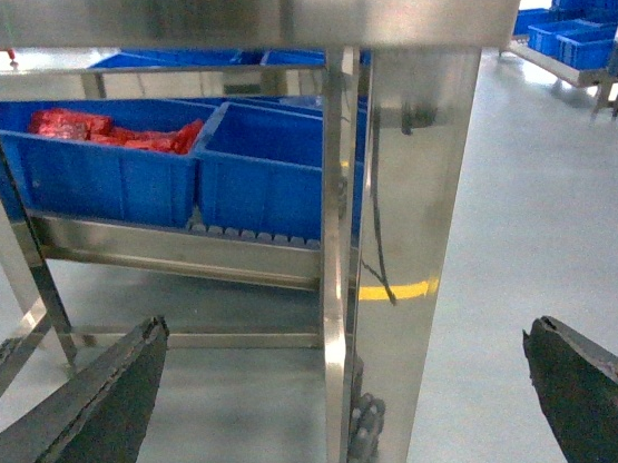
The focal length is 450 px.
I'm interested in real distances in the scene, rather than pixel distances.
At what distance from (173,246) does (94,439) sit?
0.863 metres

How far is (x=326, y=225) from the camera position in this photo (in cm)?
76.0

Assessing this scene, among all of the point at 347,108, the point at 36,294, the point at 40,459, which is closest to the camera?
the point at 40,459

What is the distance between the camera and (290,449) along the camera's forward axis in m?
0.819

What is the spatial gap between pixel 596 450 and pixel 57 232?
3.227ft

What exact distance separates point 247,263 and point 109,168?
0.332m

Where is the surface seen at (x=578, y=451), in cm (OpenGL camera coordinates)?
(5.1, -4.2, -8.4)

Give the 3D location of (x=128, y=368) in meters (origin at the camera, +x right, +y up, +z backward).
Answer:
(-0.034, -0.026, -0.084)

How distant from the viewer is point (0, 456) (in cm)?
6.3

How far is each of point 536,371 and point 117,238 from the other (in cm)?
90.9

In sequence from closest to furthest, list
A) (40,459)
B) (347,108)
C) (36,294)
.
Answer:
(40,459)
(347,108)
(36,294)

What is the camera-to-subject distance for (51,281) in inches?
34.11

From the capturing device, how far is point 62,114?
1.084 m

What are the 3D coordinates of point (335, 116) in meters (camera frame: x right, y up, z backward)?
(0.043, 0.184, -0.703)

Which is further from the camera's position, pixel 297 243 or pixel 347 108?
pixel 297 243

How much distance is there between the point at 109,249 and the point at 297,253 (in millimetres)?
391

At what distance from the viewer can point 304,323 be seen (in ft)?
3.629

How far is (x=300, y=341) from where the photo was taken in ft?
3.254

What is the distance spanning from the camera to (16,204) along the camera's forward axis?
2.528 feet

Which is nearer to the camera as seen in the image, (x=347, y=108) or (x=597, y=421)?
(x=597, y=421)

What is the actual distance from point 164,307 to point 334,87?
0.755m

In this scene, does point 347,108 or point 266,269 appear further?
point 266,269

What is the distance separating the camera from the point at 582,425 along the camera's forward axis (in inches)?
3.22
